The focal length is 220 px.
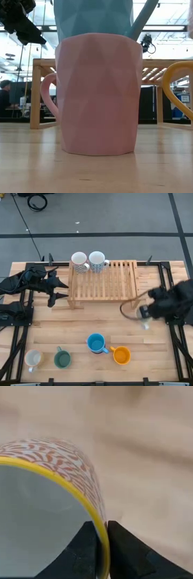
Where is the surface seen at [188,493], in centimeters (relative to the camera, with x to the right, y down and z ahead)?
(13.8, 1.7, 34.4)

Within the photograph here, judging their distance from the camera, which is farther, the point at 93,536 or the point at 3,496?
the point at 3,496

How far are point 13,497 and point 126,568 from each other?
0.084 m

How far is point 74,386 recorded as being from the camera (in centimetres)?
34.4

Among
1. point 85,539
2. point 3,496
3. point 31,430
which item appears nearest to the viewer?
point 85,539

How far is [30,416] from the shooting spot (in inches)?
14.27

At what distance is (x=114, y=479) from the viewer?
357 mm

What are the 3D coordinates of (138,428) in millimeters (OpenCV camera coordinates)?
(62, -79, 340)

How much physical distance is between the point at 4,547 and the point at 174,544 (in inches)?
12.11

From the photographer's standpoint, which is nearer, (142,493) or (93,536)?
(93,536)

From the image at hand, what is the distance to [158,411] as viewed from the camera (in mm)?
332

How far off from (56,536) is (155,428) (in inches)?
10.14

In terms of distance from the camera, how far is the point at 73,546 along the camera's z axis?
76 millimetres

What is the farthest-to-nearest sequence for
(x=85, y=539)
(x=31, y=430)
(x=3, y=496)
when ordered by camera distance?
(x=31, y=430) → (x=3, y=496) → (x=85, y=539)

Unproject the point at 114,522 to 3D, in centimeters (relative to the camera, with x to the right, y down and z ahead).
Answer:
(0.8, 1.9, 10.5)

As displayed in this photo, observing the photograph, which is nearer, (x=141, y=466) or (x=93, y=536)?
(x=93, y=536)

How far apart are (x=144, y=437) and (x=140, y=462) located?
3.8 centimetres

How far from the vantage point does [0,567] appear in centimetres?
10.6

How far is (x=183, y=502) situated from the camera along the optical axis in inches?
13.66

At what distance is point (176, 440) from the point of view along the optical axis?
1.096 feet

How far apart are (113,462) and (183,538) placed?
0.533 feet

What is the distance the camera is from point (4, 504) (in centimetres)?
12.2

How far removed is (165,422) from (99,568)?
0.294 m
